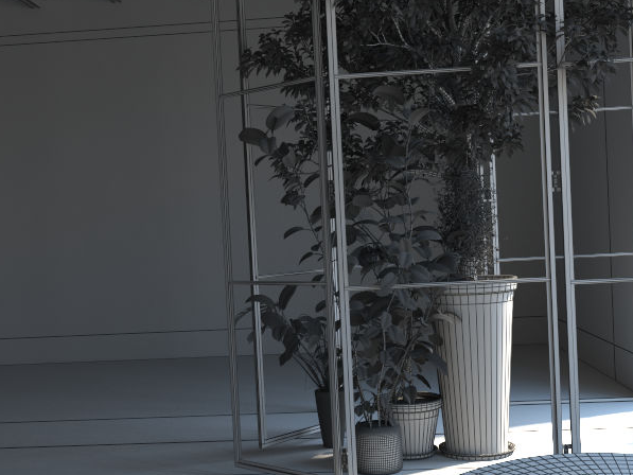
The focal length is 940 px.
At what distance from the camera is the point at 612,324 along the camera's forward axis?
27.2ft

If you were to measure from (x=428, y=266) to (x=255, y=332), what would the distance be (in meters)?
1.26

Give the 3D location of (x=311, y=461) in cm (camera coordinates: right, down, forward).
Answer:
(-3, 140, 586)

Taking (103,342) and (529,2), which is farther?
(103,342)

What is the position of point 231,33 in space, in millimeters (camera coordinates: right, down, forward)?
(-979, -2349, 10846)

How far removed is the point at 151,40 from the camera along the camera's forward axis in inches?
428

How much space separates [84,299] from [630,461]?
26.1ft

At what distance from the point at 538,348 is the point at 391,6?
6325mm

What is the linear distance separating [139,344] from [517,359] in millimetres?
4322

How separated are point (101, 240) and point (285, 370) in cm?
290

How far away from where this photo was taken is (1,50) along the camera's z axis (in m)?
10.9

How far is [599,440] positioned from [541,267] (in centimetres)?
480

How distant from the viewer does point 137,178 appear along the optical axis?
10913 mm

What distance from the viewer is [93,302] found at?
1095cm

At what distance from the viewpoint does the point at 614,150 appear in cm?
799

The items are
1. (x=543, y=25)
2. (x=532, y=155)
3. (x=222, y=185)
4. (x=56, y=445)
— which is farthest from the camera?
(x=532, y=155)

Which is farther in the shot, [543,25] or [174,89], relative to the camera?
[174,89]

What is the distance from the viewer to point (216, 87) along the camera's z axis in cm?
553

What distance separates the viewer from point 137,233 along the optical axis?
430 inches

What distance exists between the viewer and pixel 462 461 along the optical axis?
5.72 m

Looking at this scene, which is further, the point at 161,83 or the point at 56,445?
the point at 161,83

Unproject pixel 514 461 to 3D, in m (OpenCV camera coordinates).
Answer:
(0.89, 1.00, 4.23)

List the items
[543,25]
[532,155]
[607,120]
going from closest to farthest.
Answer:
[543,25]
[607,120]
[532,155]
